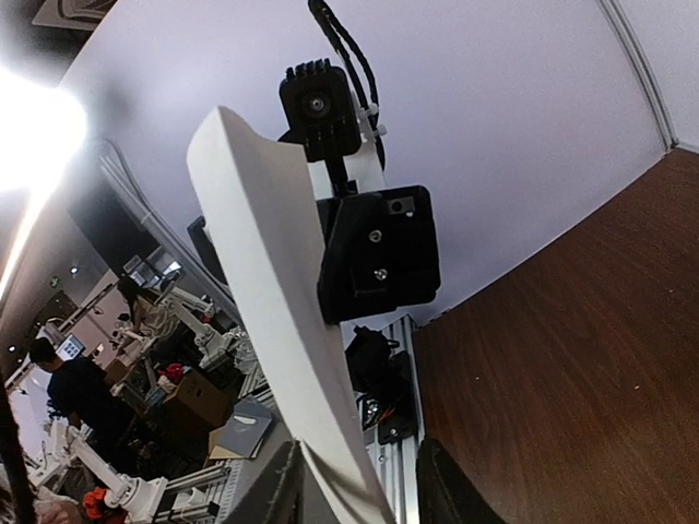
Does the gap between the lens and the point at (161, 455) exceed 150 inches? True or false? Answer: false
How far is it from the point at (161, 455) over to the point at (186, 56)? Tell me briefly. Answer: Looks like 119 inches.
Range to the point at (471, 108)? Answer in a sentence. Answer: The point at (471, 108) sits about 24 inches away.
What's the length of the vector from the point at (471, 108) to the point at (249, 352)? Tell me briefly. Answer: Approximately 36 inches.
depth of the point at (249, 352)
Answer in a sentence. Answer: The camera is 43 inches from the point at (249, 352).
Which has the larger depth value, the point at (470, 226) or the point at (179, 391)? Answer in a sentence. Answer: I'd go with the point at (179, 391).
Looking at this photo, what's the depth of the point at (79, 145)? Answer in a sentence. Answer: It's 22 inches away.
